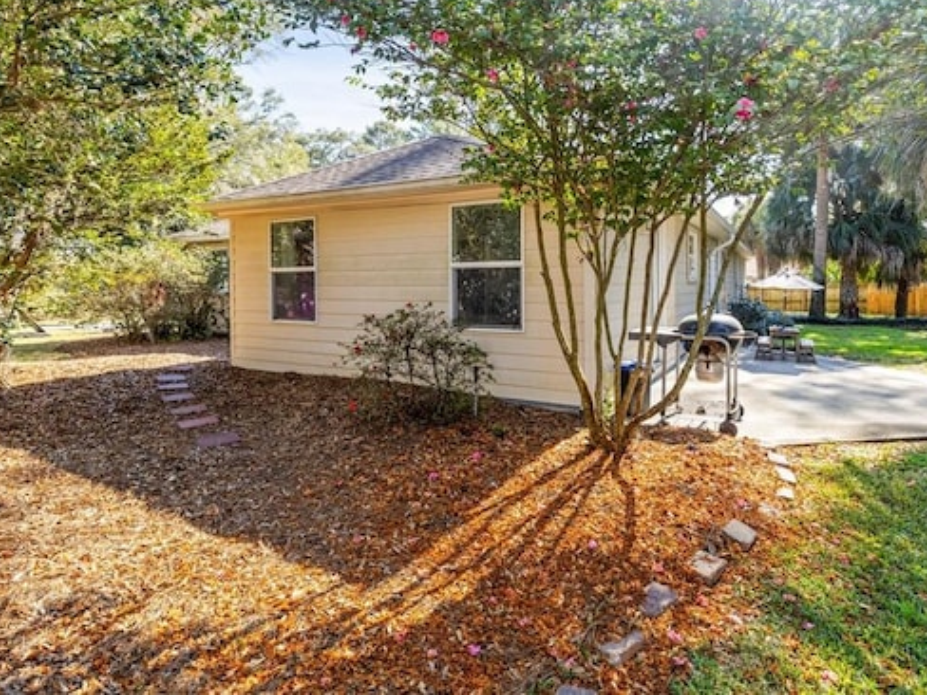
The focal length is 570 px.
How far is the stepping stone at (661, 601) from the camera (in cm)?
290.6
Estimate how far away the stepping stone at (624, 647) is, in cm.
255.2
